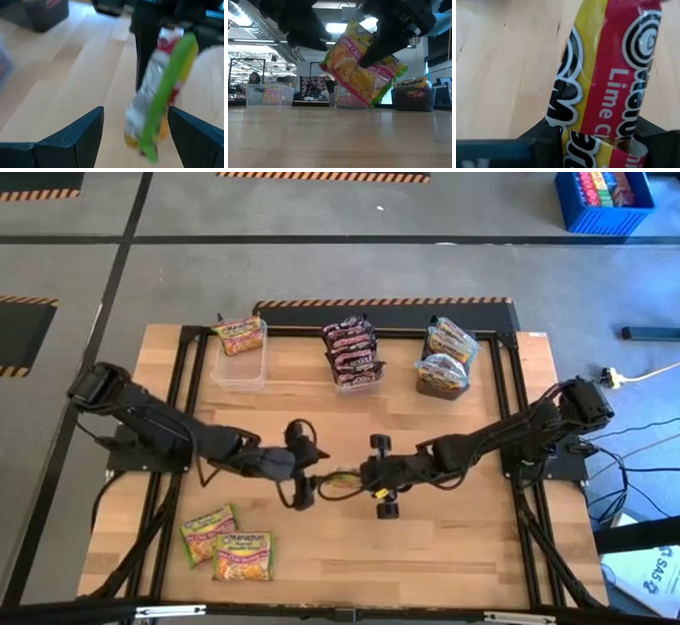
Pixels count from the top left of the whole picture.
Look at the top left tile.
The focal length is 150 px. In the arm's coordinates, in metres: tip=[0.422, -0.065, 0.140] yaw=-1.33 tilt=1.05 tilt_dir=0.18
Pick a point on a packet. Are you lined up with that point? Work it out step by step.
Packet: pixel (160, 97)
Spot straight below the gripper: (117, 162)
Error right in the image ≈ 0.028 m
Error up in the image ≈ 0.024 m
Image right, in the arm's axes = (cos(yaw), sin(yaw)) = (cos(-1.33), sin(-1.33)) = (0.238, -0.971)
Image up, in the arm's axes = (-sin(yaw), cos(yaw)) = (0.971, 0.238)
Move = error right × image right + error up × image up = 0.028 × (0.238, -0.971) + 0.024 × (0.971, 0.238) = (0.030, -0.021) m
Target = tip + move = (0.422, -0.065) + (0.030, -0.021) = (0.452, -0.086) m
Distance to move = √(0.030² + (-0.021)²) = 0.037 m
Lined up (within 0.02 m)? 0.037 ≥ 0.02, so no
